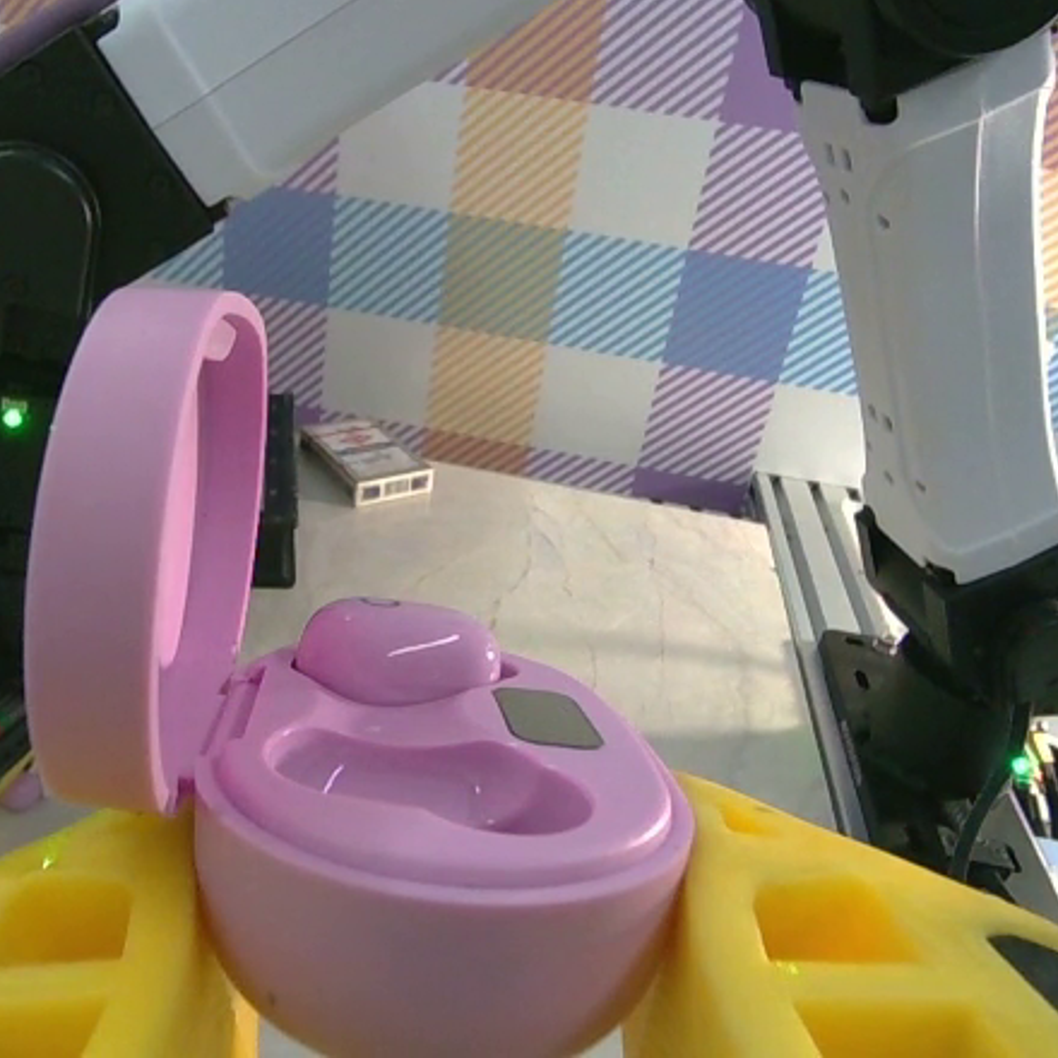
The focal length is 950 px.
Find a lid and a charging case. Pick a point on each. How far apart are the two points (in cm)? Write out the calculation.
Lid: pixel (145, 527), depth ≈ 5.6 cm
Charging case: pixel (443, 842), depth ≈ 6.0 cm
Offset in the image plane ≈ 2.7 cm
Depth offset = 6.0 − 5.6 = 0.4 cm
Distance = √(offset in the image plane² + depth offset²) = √(2.7² + 0.4²) = 2.7 cm
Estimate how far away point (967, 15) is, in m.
0.24
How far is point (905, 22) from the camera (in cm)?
24.0
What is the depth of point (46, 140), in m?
0.23
